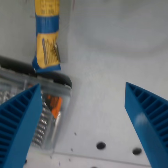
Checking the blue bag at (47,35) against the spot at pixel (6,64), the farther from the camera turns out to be the spot at pixel (6,64).
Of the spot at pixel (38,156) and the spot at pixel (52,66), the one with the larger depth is the spot at pixel (38,156).
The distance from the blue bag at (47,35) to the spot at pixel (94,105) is 146 mm.
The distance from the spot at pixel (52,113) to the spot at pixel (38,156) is 119 mm.
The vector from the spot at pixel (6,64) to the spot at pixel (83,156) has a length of 220 mm.
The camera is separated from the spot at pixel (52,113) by 337 mm.
